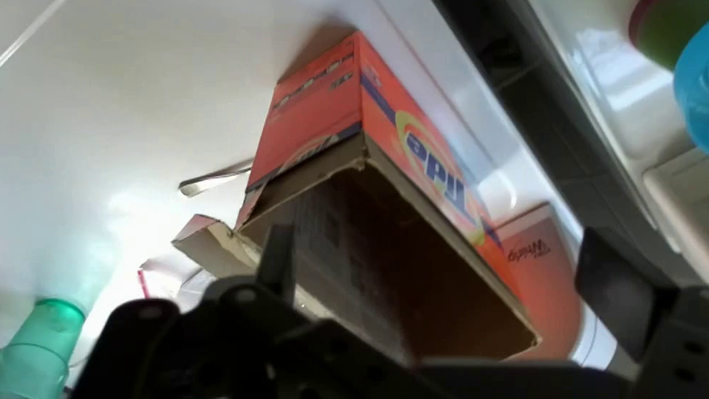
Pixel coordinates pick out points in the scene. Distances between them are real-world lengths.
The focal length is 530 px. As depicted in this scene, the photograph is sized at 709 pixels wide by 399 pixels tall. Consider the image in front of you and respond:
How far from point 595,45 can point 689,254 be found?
22.7 centimetres

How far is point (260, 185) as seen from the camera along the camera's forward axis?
34.8 centimetres

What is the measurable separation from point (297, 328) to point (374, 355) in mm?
16

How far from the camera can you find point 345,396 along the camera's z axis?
0.266 feet

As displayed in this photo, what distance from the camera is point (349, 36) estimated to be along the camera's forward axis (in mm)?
481

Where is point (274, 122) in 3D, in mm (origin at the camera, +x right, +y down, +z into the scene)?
(-66, -64, 429)

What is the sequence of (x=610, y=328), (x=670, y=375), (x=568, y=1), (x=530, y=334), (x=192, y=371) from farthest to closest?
(x=568, y=1) > (x=530, y=334) > (x=610, y=328) > (x=192, y=371) > (x=670, y=375)

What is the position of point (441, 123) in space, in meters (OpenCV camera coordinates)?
(0.089, -0.078, 0.542)

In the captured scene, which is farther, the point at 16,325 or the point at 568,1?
the point at 16,325

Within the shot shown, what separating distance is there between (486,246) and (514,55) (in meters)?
0.234

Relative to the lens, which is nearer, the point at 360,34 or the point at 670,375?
the point at 670,375

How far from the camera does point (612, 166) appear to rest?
0.610 meters

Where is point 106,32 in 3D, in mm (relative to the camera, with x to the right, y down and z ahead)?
(-224, -151, 466)

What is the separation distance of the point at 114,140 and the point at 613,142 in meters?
0.522

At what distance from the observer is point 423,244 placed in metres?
0.563

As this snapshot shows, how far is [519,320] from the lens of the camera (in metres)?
0.434

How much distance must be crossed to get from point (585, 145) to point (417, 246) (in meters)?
0.233

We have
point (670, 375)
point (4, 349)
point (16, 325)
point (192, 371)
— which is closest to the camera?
point (670, 375)

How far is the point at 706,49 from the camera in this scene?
392 mm

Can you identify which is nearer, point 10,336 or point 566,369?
point 566,369

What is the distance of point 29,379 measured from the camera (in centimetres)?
57.5

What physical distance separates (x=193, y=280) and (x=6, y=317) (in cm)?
28.4

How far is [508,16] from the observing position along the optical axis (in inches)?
20.42
